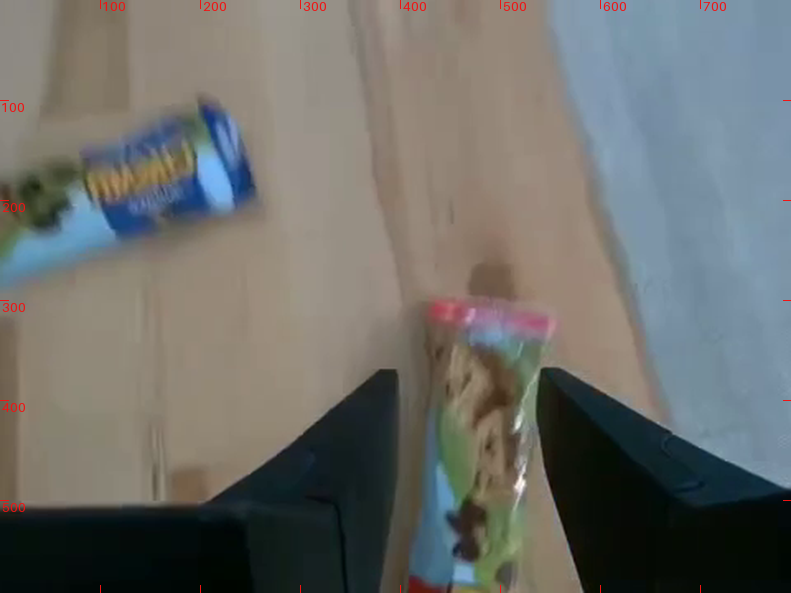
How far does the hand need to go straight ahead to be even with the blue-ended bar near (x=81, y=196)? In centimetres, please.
7.6 centimetres.
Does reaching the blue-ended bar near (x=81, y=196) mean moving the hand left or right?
Left.
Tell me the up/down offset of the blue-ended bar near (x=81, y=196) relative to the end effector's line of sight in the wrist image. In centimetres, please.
Up by 2.6 centimetres.
